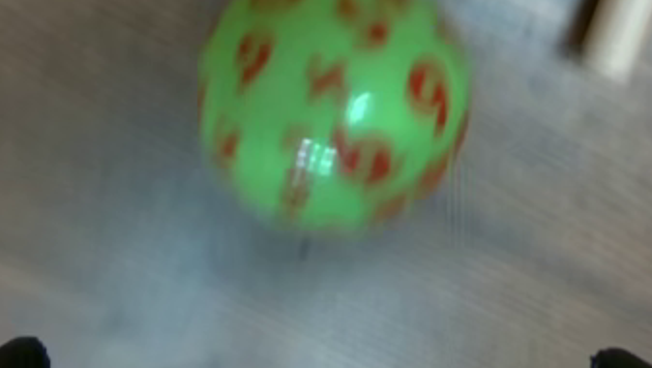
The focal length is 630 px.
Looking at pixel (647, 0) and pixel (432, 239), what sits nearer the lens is pixel (647, 0).
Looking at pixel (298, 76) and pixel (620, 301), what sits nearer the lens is pixel (298, 76).
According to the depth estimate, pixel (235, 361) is 22.5 cm from the camera.
